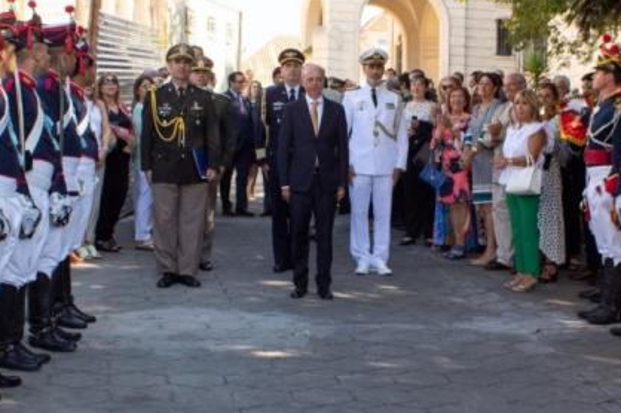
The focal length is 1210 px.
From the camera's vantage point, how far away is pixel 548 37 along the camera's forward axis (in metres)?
23.1

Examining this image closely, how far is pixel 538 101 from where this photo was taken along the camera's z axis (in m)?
11.9

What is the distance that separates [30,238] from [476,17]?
1518 inches

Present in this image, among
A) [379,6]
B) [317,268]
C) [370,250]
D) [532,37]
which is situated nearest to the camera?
[317,268]

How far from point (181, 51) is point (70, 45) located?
2.48 metres

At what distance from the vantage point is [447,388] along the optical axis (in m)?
7.47

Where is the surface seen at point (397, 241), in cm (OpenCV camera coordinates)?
(113, 45, 1579)

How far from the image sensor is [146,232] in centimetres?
1442

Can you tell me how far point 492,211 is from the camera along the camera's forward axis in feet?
42.6

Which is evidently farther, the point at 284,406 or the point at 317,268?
the point at 317,268

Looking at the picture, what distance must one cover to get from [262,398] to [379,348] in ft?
5.73

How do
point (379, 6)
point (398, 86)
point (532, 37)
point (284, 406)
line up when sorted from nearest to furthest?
point (284, 406)
point (398, 86)
point (532, 37)
point (379, 6)

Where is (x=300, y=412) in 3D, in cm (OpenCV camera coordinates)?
(-5, 115, 682)

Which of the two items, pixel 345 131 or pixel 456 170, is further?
pixel 456 170

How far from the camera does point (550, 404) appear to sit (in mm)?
7107

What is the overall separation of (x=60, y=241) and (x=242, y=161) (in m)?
9.54

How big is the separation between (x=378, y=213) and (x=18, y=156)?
5922 millimetres

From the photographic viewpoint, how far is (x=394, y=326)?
958 centimetres

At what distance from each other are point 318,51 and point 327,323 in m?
38.7

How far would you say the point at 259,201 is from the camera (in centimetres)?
2121

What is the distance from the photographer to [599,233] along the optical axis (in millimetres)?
10143

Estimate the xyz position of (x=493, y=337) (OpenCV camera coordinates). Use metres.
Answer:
(1.38, 0.99, 9.13)

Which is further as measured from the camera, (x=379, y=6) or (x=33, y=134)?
(x=379, y=6)
